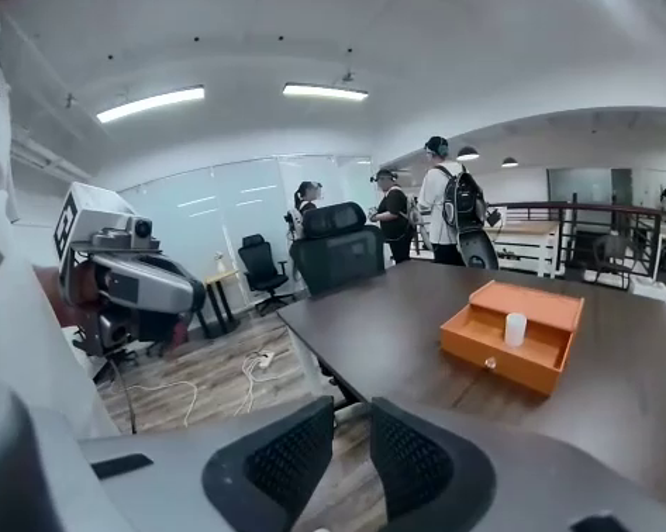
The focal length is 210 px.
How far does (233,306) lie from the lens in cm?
319.1

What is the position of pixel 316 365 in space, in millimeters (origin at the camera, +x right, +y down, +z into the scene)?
(-87, 480, 962)

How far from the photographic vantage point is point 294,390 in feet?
4.527

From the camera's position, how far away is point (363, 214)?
121.6 centimetres

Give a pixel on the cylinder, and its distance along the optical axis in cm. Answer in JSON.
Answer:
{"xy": [514, 330], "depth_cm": 33.7}

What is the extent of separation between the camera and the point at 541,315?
1.044 feet

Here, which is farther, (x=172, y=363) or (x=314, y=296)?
(x=172, y=363)

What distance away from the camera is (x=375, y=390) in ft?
1.155

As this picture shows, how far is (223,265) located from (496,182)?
19.681 ft

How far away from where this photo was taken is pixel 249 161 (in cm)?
328.5

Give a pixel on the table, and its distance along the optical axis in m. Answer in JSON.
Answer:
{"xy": [401, 321], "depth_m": 0.581}

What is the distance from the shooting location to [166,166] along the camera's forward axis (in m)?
2.688

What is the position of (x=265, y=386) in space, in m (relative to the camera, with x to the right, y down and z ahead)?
(-0.547, 0.929, 1.473)

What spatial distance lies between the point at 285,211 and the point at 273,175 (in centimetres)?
65.0

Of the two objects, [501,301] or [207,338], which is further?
[207,338]

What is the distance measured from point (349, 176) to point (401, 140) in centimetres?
125.6

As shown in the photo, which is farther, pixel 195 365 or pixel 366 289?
pixel 195 365

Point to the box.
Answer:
(535, 356)

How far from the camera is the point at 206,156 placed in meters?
2.951

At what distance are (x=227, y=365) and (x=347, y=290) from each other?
5.484 ft
